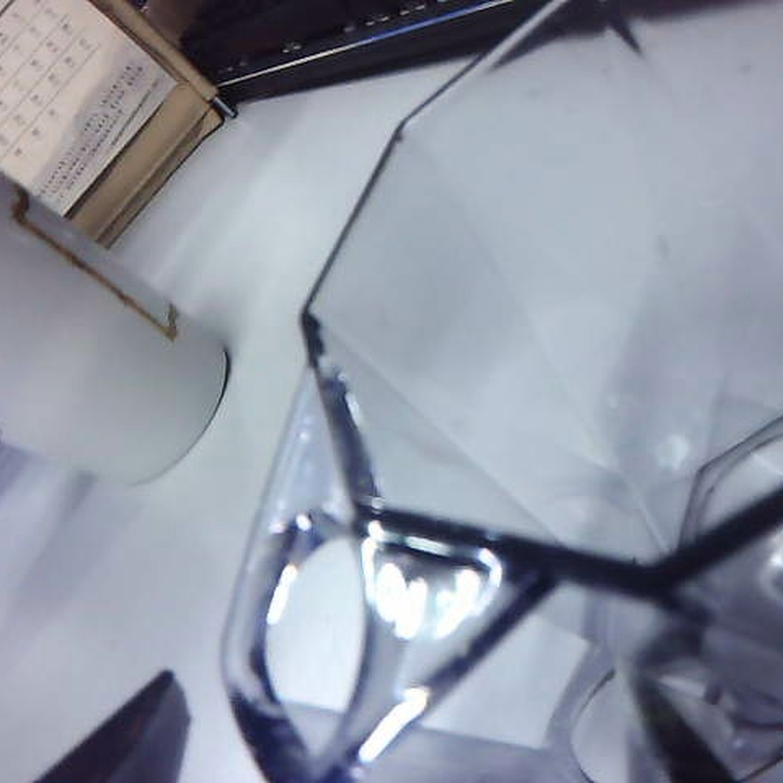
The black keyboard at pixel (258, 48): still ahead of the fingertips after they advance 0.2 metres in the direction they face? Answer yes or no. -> Yes.
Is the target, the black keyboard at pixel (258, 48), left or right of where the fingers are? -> Left.
